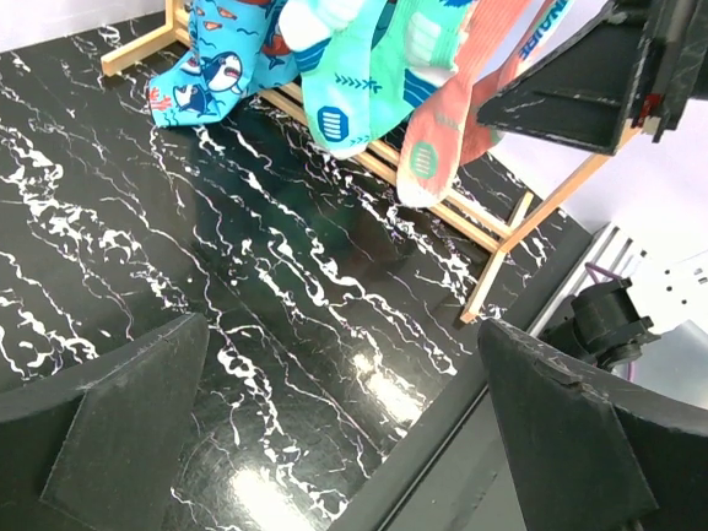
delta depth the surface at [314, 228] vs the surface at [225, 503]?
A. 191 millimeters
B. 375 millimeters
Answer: A.
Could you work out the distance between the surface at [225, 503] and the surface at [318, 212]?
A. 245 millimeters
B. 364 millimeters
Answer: B.
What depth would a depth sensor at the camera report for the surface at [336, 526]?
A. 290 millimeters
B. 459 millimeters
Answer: B.
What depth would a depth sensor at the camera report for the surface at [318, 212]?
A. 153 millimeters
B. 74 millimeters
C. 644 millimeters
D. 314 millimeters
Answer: C.
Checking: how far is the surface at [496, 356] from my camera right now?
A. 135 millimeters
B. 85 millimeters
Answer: A.
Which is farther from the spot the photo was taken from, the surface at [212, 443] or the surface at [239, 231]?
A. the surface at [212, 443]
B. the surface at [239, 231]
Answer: B.
